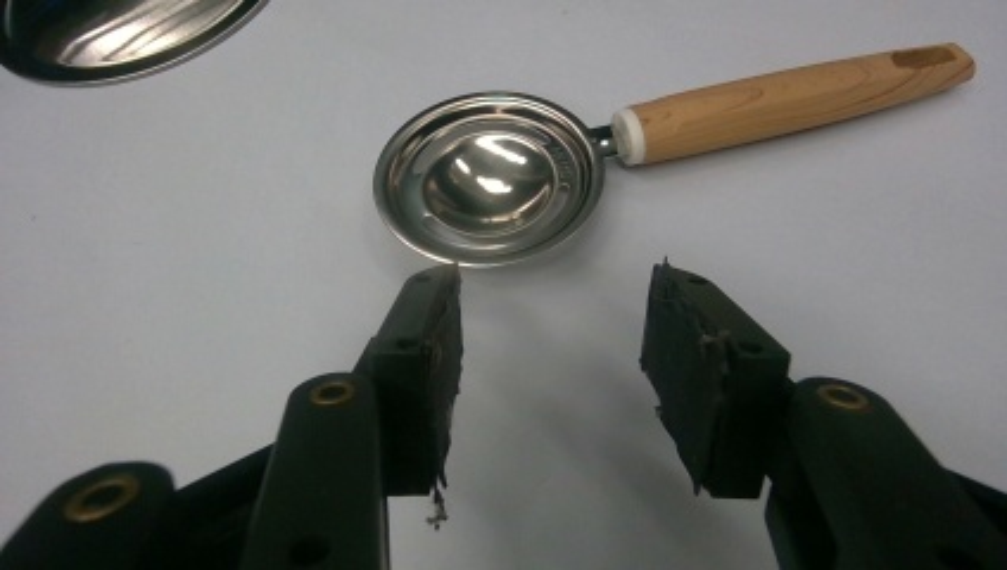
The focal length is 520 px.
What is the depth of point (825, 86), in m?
0.165
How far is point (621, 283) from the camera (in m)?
0.159
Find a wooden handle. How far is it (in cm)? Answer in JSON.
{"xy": [742, 112], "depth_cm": 16.2}
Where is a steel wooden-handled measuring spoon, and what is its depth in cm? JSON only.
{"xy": [490, 169], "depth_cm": 16.7}
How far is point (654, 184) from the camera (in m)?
0.174
